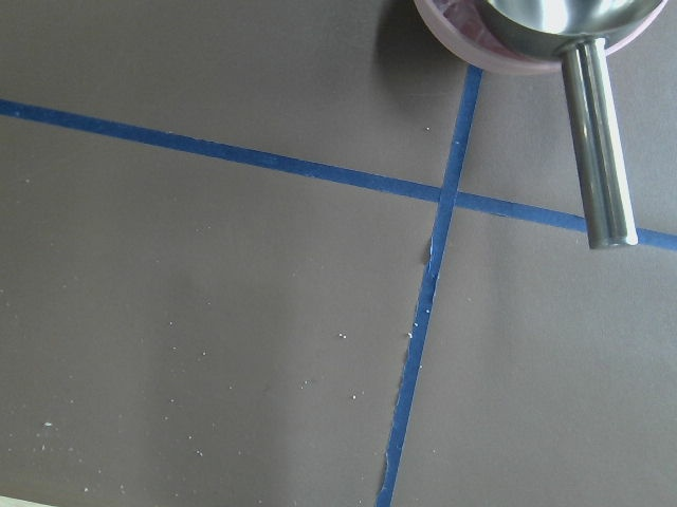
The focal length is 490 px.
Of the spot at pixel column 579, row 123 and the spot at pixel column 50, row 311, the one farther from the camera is the spot at pixel column 50, row 311.
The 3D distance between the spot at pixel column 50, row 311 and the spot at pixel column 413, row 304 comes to 243 millimeters.
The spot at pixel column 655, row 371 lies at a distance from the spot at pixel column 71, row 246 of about 402 millimeters.
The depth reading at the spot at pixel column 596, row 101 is 220 millimeters.
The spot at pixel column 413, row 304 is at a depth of 328 millimeters.
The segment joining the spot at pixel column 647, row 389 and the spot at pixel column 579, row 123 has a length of 213 millimeters.
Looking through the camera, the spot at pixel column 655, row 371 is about 332 millimeters away.
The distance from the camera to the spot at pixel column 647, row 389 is 332 millimeters.
